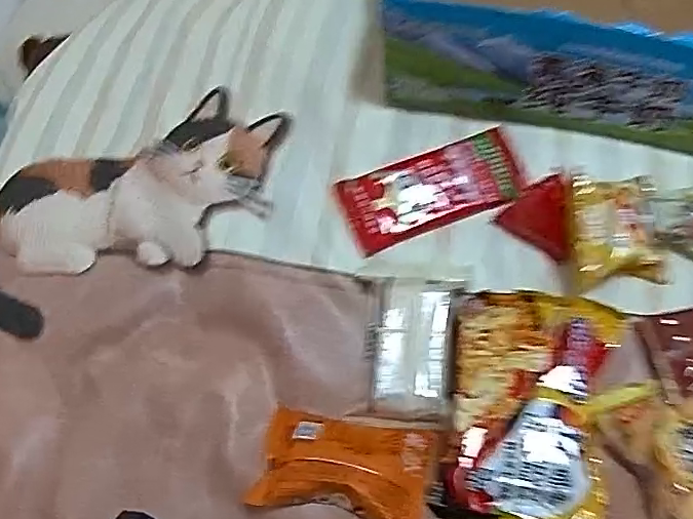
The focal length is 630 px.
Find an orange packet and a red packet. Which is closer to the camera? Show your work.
Orange packet: pixel (374, 473), depth ≈ 34.5 cm
Red packet: pixel (454, 181), depth ≈ 39.9 cm
Compare the depths: 34.5 < 39.9
Closer to the camera: orange packet
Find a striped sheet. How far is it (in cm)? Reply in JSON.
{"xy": [277, 28], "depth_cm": 44.6}
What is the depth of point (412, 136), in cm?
40.8
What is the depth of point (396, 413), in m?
0.365
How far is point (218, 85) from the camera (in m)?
0.427
